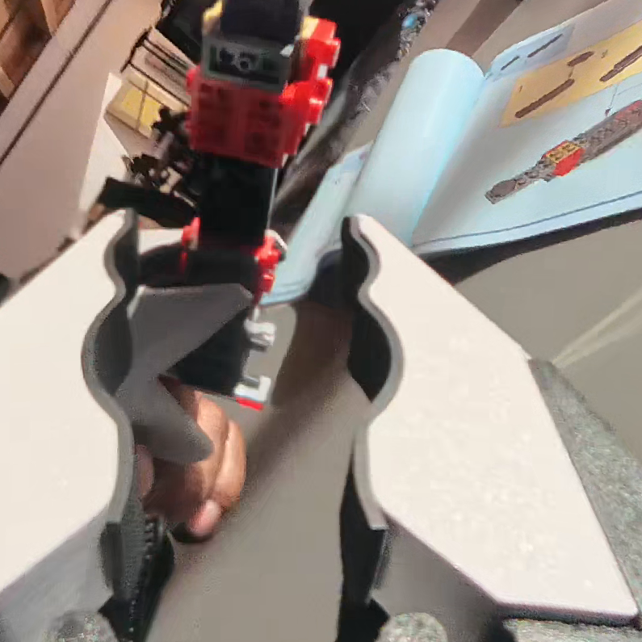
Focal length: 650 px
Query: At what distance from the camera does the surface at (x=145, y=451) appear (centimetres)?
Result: 19.4cm
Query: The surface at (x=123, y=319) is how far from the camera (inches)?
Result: 4.1in
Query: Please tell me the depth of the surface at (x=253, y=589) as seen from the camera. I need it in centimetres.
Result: 27.6cm
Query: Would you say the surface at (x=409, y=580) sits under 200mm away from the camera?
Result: yes
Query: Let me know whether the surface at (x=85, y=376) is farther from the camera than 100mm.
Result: no
